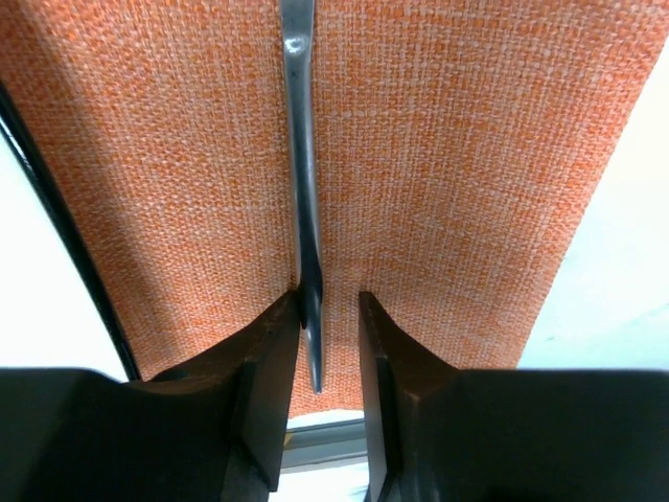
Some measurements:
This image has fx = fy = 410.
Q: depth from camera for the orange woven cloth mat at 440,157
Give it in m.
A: approx. 0.108 m
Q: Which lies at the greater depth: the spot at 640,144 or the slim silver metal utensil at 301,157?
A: the spot at 640,144
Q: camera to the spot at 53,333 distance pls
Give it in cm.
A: approx. 14.3 cm
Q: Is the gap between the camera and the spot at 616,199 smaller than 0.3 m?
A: yes
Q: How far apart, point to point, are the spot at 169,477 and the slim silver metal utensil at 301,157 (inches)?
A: approx. 2.9 in
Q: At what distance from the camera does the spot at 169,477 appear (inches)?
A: approx. 1.9 in
